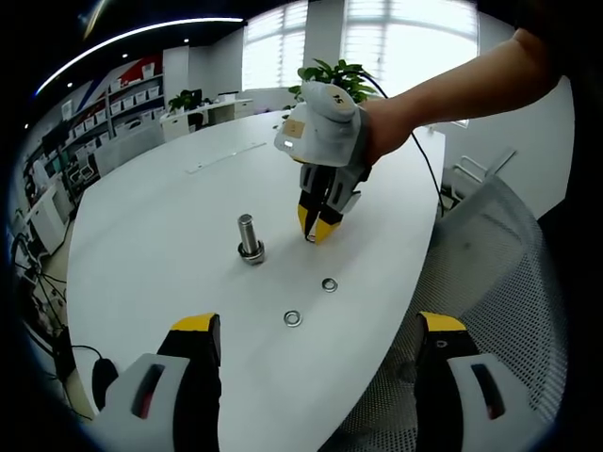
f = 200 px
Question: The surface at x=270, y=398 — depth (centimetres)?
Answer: 13.4 centimetres

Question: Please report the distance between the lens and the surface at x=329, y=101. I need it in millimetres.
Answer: 127 millimetres

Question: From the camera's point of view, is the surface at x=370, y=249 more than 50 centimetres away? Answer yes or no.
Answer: No

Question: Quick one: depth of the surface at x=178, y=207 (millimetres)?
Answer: 345 millimetres

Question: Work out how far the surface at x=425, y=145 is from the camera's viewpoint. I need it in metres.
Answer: 0.872 metres

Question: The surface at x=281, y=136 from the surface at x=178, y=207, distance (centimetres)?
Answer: 30.6 centimetres

